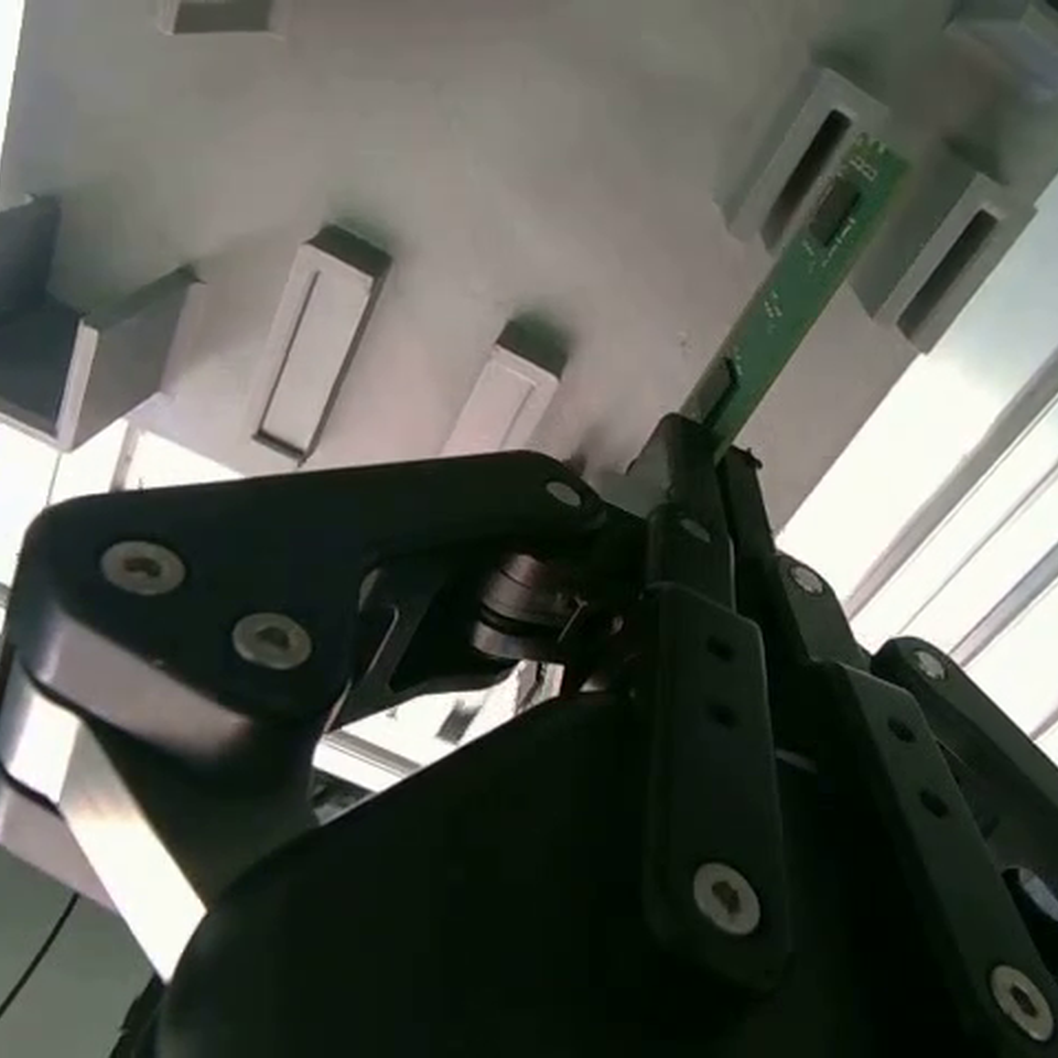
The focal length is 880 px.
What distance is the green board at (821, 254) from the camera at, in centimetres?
16.0 centimetres.

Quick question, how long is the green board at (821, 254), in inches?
2.3 inches.

